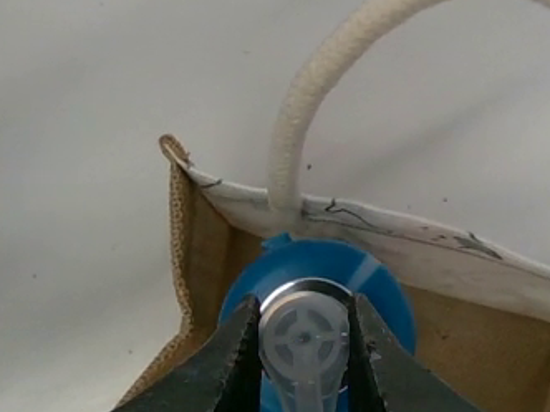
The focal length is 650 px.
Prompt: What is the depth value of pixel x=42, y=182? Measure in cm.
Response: 39 cm

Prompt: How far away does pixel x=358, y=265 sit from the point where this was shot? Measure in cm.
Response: 18 cm

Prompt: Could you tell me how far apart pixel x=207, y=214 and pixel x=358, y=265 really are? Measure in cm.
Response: 10 cm

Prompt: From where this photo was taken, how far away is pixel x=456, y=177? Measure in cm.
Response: 38 cm

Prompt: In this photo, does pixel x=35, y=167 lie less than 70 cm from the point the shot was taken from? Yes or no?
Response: Yes

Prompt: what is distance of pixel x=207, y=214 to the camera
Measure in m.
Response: 0.27 m

